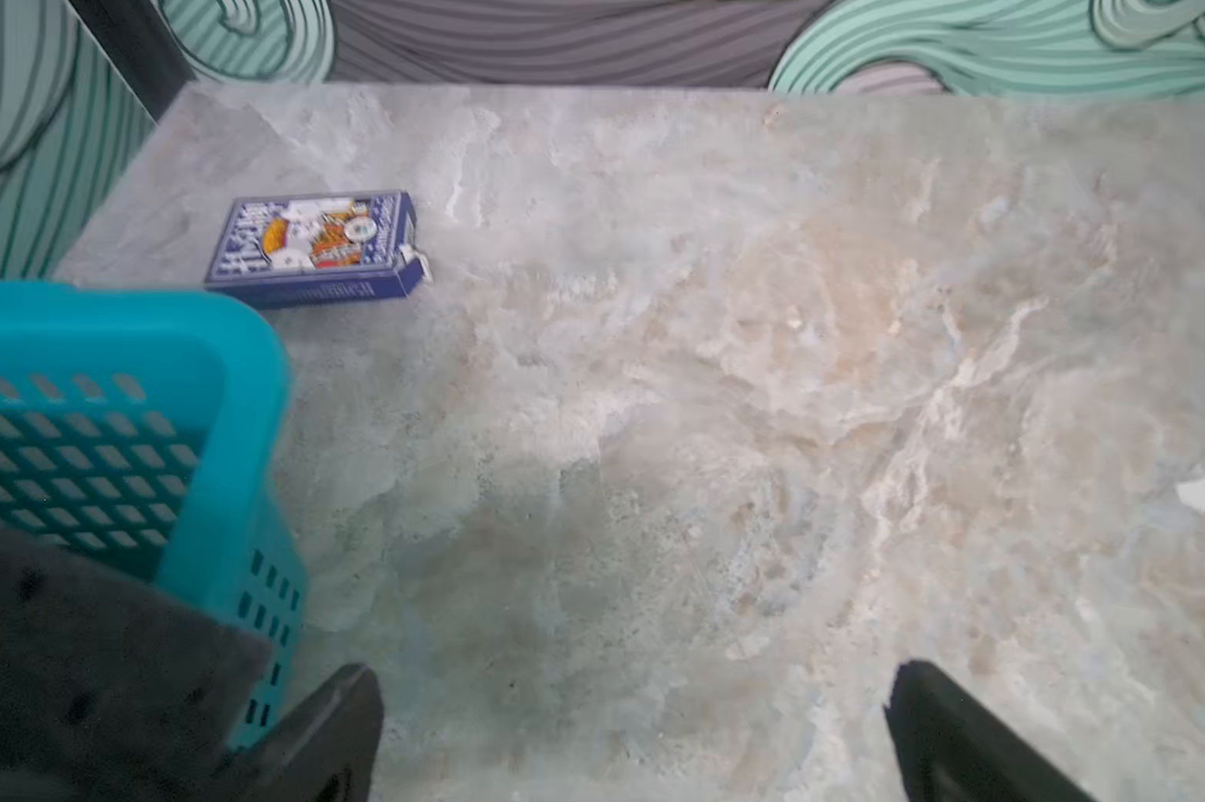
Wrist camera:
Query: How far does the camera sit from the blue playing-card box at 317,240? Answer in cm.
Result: 26.4 cm from the camera.
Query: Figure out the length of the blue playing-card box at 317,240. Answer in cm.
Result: Approximately 9.9 cm.
